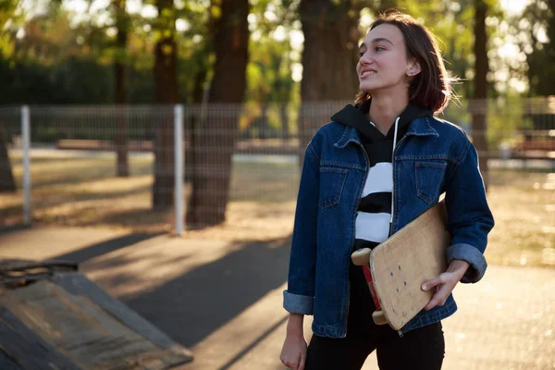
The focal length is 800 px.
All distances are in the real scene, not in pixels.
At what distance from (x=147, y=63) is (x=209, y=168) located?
11.8m

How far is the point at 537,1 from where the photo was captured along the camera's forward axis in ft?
97.4

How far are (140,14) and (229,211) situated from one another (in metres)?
4.05

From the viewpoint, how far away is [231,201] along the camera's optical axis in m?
12.2

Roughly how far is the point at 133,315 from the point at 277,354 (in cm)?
100

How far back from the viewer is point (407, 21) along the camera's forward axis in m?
2.50

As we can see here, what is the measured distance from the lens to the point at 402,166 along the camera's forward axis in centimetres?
240

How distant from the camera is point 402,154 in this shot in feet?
7.93

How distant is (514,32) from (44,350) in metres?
32.5

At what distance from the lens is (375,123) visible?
101 inches

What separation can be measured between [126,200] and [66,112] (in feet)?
11.9

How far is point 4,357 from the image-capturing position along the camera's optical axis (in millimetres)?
4164

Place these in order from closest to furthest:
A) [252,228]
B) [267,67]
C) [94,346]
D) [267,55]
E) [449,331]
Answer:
[94,346]
[449,331]
[252,228]
[267,55]
[267,67]

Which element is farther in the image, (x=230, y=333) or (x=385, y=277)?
(x=230, y=333)

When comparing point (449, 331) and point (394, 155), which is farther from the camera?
point (449, 331)

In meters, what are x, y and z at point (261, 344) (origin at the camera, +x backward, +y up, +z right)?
(-5.52, -1.10, -0.11)

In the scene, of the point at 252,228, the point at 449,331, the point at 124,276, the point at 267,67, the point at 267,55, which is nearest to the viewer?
the point at 449,331

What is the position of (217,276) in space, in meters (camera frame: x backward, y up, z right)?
(-7.90, -0.90, -0.59)

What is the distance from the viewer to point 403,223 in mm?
2357

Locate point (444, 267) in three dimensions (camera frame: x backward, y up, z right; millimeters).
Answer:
(-2465, -256, 516)

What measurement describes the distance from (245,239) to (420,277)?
8.16 meters

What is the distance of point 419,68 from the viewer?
251cm

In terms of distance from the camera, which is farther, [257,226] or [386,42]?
[257,226]
